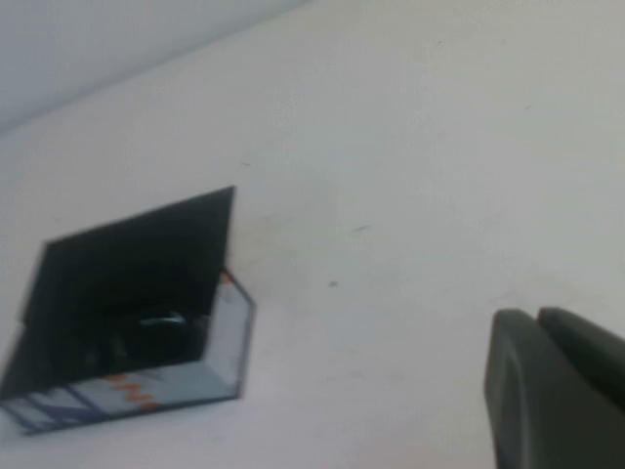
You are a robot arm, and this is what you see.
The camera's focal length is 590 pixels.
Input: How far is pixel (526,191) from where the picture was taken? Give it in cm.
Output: About 34 cm.
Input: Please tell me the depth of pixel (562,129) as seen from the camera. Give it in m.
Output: Approximately 0.36 m.
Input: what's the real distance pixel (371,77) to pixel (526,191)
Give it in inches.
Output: They're about 9 in apart.
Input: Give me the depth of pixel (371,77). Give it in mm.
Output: Estimated at 511 mm.
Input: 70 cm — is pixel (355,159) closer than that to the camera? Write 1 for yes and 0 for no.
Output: 1
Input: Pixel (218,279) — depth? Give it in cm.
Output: 34 cm or so.
